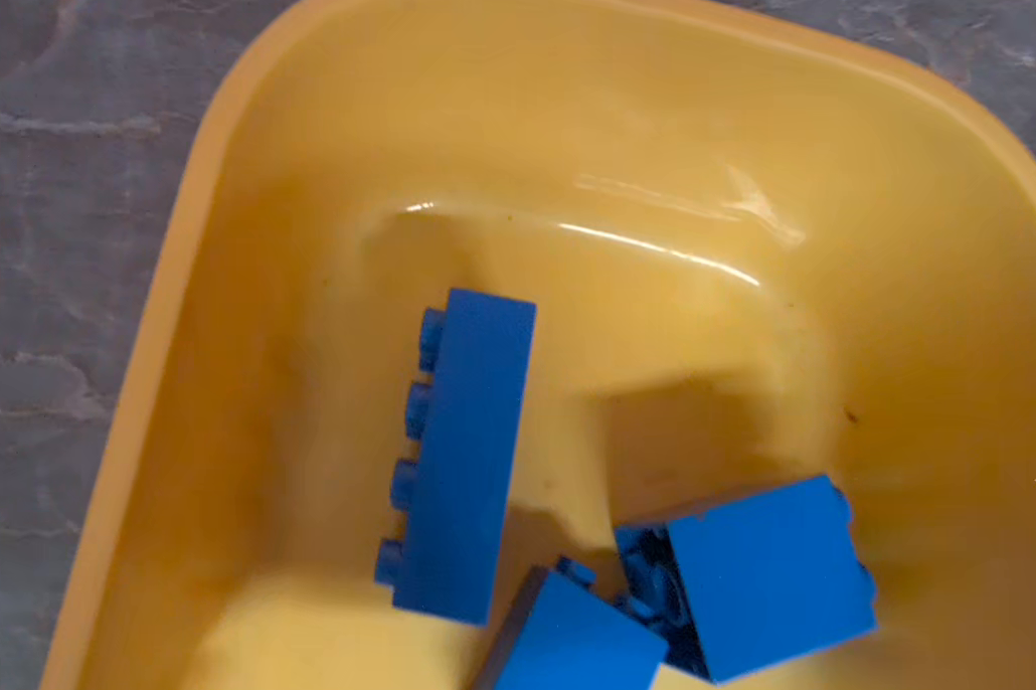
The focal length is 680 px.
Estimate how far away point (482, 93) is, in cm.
14.3
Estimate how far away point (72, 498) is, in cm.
16.5
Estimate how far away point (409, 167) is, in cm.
16.4
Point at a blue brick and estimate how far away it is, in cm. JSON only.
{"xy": [475, 337], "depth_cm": 14.3}
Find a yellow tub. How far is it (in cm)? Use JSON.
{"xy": [790, 244], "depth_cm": 16.8}
